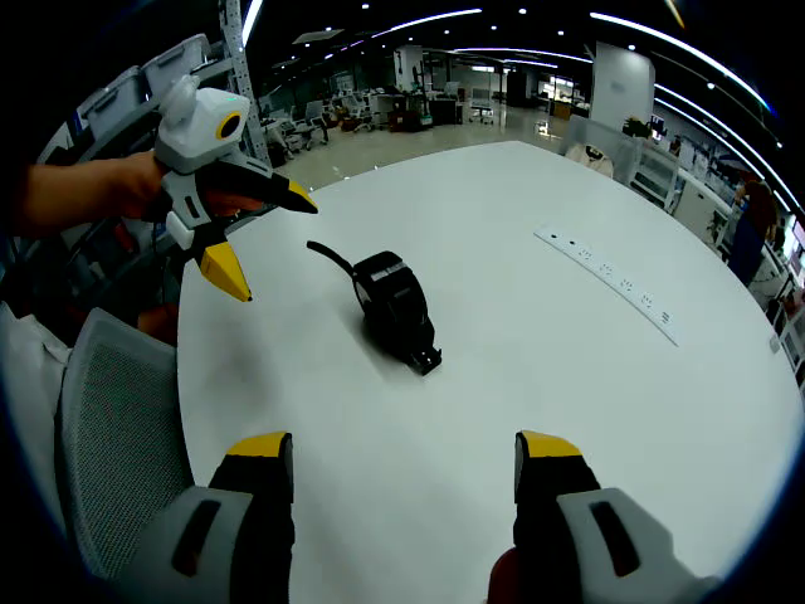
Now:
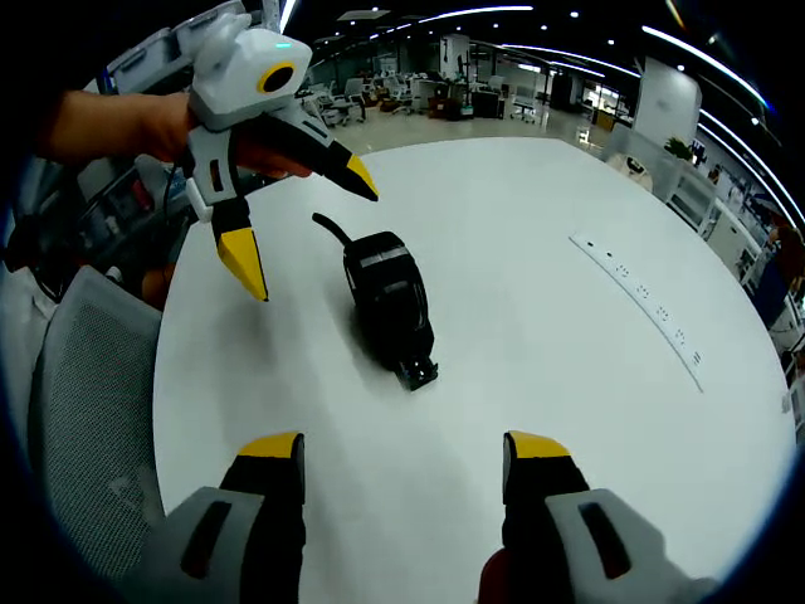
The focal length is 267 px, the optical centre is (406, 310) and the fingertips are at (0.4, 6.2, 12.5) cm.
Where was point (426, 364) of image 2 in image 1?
[431, 352]
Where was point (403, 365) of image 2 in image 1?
[413, 356]
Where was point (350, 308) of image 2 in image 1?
[358, 318]
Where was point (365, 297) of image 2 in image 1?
[375, 305]
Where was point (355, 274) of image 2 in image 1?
[367, 287]
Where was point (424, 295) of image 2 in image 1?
[423, 297]
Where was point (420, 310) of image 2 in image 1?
[422, 309]
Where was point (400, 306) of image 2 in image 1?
[405, 308]
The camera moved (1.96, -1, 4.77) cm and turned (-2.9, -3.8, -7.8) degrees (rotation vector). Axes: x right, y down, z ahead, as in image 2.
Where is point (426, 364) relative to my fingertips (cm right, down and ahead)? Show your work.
Same point in image 1: (431, 352)
Lens distortion: small
Without the rotation = (431, 352) rotated by (2.9, 3.8, 7.8) degrees = (444, 343)
Disparity in y = 343 - 364 = -21 px
Pixels from centre = 343 - 310 = 33 px
Depth = (focal length · move down - pixels from centre · move ahead) / disparity = (267 · (-1) - 33 · 4.77) / (-21) = (-267 - 157.41) / (-21) = -424.41 / (-21) = 20.2 cm
Right of the camera = (x - centre x) · depth / focal length = (426 - 406) · 20.2 / 267 = 1.5 cm
Down from the camera = (y - centre y) · depth / focal length = (364 - 310) · 20.2 / 267 = 4.1 cm
Offset = (right, down, depth) - fingertips = (1.5, 4.1, 20.2) - (0.4, 6.2, 12.5) = (1.1, -2.1, 7.7) cm
Between the fingers? no
